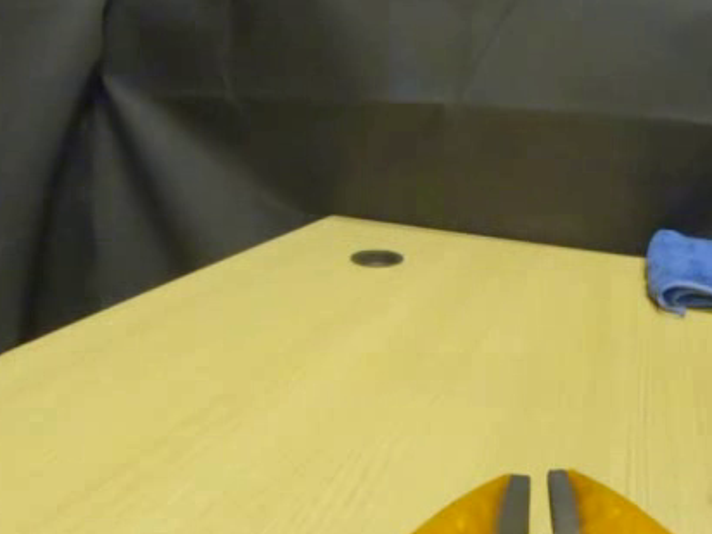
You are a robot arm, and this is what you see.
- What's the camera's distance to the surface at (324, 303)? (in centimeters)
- Approximately 50.7 centimeters.
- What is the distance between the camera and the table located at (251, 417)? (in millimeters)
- Roughly 332 millimeters from the viewpoint.
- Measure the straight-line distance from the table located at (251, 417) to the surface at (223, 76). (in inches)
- It's about 23.1 inches.
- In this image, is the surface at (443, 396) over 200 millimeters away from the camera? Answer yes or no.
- Yes
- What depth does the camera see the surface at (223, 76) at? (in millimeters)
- Estimated at 736 millimeters.
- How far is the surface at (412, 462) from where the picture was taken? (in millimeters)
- Depth: 286 millimeters.
